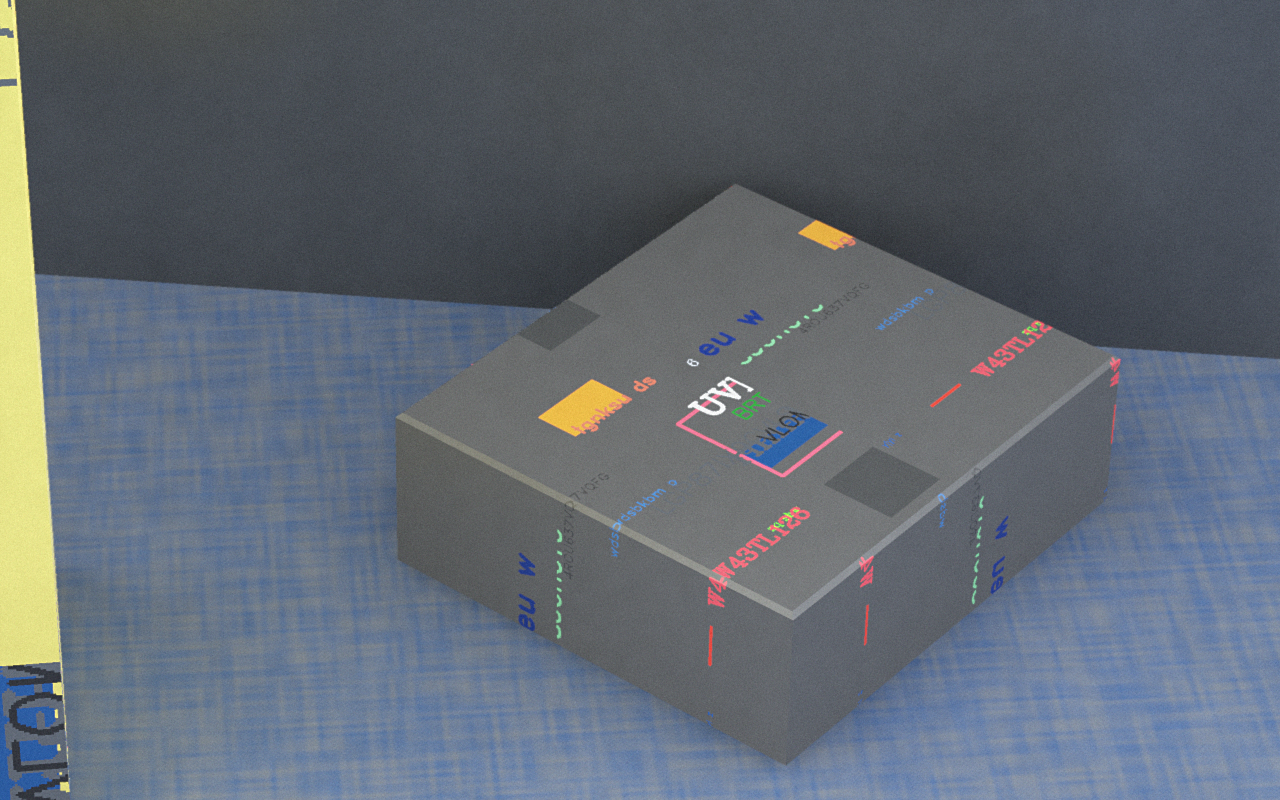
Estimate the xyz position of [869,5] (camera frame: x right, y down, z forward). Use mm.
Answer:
(37, -64, 733)

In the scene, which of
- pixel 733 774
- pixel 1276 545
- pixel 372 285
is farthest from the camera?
pixel 372 285

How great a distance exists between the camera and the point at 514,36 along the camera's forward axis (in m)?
0.743

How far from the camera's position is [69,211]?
771 mm

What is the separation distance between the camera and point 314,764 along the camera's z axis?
26.68 inches

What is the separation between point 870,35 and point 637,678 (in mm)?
118

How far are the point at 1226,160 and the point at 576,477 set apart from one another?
0.429ft

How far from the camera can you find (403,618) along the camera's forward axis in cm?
70.6

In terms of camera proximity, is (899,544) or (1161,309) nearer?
(899,544)

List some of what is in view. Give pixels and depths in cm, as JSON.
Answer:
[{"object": "box", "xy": [755, 467], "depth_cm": 69.0}]

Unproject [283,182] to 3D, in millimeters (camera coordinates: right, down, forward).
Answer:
(-60, -37, 764)

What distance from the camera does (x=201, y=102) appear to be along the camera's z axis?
0.756 meters

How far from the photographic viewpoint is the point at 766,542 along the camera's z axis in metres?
0.675

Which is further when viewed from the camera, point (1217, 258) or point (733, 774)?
point (1217, 258)

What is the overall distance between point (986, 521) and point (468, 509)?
3.15 inches

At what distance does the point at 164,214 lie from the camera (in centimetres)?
77.0

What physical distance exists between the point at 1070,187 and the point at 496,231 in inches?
3.82

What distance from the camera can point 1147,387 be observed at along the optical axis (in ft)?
2.491
